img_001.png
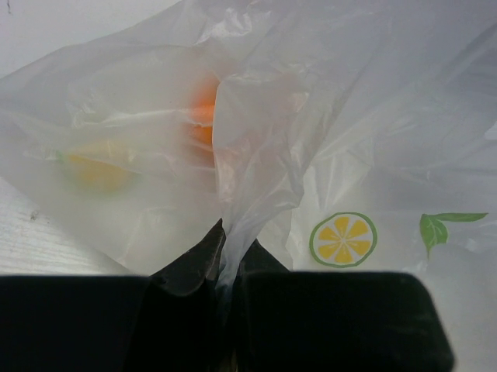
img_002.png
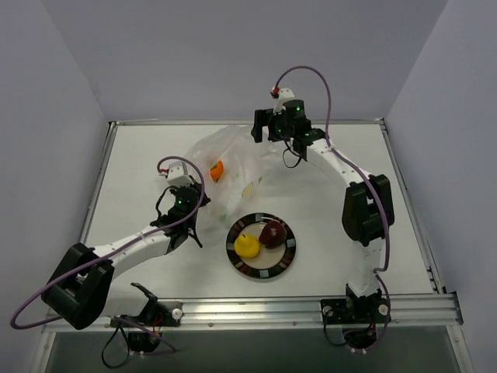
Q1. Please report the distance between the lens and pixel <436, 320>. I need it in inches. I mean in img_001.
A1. 1.2 inches

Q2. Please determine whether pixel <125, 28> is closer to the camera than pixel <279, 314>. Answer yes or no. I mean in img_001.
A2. no

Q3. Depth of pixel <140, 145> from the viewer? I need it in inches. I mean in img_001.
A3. 10.8 inches

